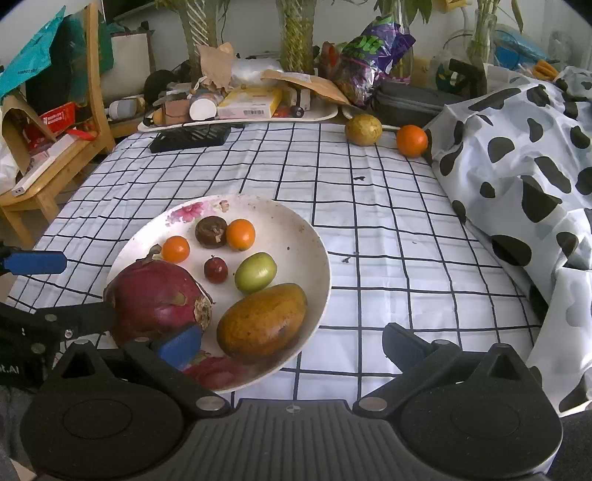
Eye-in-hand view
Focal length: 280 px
Can u tell how long the yellow-green fruit at pixel x=263, y=321 is
Measure in m.
Answer:
0.069 meters
Which of these is closer to the viewer: the white plate at pixel x=282, y=234 or the yellow-green fruit at pixel x=263, y=321?
Answer:
the yellow-green fruit
Tell me the distance from the viewpoint to the orange at pixel x=411, y=139. Measure in m.
Answer:
0.362 meters
